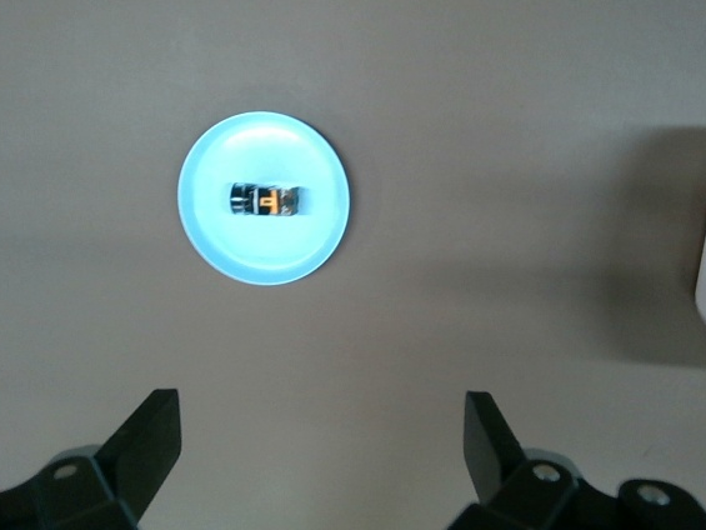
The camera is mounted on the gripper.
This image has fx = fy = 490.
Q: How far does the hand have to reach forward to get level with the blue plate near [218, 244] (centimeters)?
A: 38 cm.
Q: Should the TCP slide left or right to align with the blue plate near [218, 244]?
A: Left.
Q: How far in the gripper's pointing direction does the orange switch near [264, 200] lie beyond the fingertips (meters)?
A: 0.34 m.
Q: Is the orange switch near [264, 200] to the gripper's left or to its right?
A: Left.
